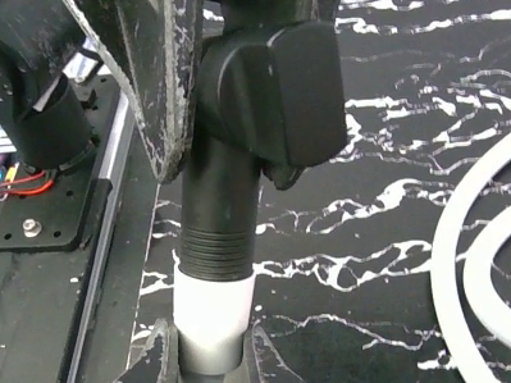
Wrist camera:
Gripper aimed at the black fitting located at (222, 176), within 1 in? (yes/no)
no
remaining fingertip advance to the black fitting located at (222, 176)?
approx. 10 mm
